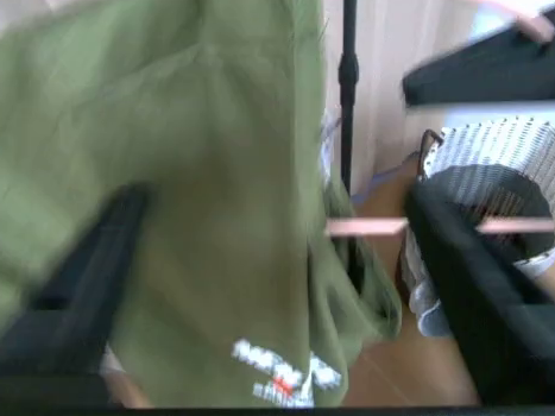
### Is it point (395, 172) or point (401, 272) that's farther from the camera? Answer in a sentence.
That's point (395, 172).

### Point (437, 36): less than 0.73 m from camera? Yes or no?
no

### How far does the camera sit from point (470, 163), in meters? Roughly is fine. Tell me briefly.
Roughly 1.2 m.

